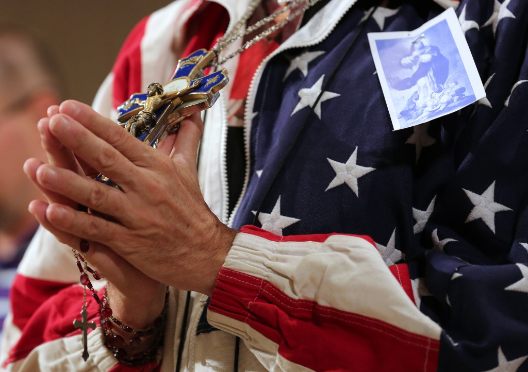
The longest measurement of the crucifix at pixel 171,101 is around 5.5 in.
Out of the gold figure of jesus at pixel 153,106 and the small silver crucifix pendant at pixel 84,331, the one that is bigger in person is the gold figure of jesus.
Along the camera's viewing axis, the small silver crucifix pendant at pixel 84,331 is 20.2 in out.
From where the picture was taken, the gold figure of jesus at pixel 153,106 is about 21.4 in away.
